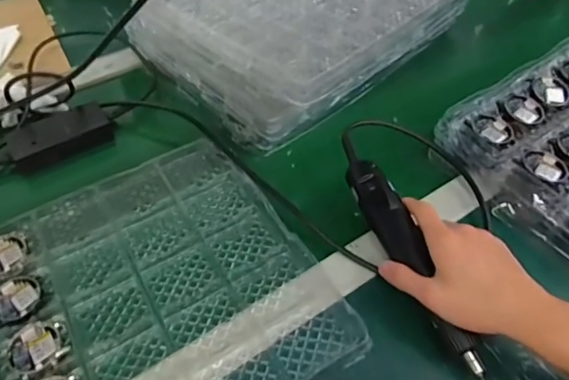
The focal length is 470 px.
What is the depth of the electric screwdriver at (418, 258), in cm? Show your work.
Opposite edges: (354, 164), (484, 370)
Real span across the view ≈ 23.0 cm
Apparent span = √((484 - 354)² + (370 - 164)²) = 244 px
Depth = focal length × real span / apparent span = 470 × 23.0 / 244 = 44.3 cm
